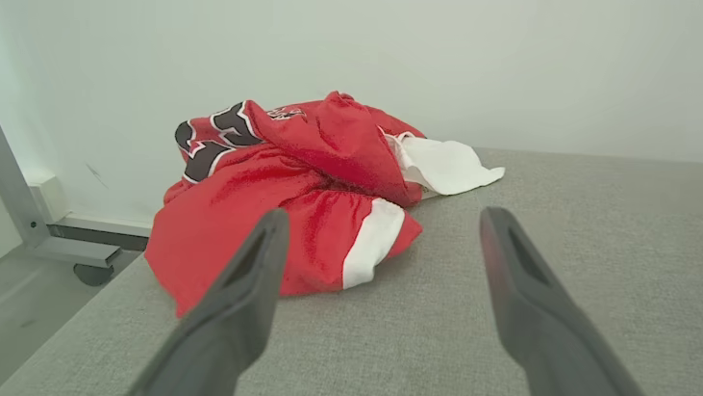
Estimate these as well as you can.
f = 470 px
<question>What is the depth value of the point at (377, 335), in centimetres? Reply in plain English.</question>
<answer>The point at (377, 335) appears at a camera distance of 26.7 centimetres.</answer>
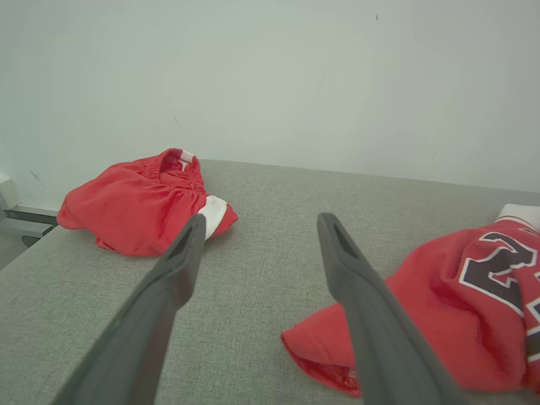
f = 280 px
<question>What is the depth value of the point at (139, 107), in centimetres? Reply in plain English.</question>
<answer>The point at (139, 107) appears at a camera distance of 61.9 centimetres.</answer>
